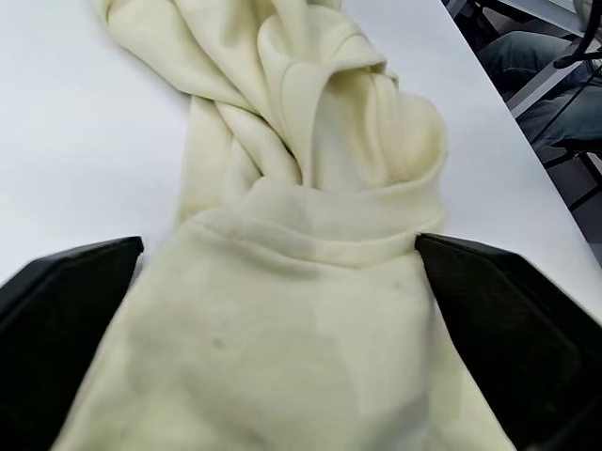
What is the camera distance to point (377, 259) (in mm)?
91

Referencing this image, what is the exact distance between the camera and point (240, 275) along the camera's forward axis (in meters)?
0.076

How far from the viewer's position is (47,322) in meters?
0.059

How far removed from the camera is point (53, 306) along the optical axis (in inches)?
2.38

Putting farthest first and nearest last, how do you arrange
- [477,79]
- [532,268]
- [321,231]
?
[477,79] > [321,231] > [532,268]

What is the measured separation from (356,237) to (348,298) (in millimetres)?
20

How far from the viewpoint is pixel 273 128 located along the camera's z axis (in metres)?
0.107

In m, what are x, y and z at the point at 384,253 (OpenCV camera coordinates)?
(0.027, 0.005, 0.092)

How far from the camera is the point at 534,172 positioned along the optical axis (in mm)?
201

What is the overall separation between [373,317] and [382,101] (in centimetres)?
8.4

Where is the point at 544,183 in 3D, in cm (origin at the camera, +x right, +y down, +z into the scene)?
(16.9, -3.8, 19.7)

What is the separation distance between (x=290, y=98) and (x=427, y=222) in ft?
0.216

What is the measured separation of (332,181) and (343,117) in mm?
37

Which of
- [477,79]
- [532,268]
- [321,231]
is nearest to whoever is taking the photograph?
[532,268]

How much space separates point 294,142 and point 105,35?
12.3 cm

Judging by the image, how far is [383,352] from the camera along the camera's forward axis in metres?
0.074

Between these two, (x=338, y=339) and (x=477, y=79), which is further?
(x=477, y=79)

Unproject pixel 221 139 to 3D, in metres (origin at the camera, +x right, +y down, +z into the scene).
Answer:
(-0.030, -0.038, 0.109)

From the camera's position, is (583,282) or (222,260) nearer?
(222,260)

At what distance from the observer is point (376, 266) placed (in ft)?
0.295

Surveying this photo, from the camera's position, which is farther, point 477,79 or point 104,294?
point 477,79

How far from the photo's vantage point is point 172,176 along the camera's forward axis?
11.8cm
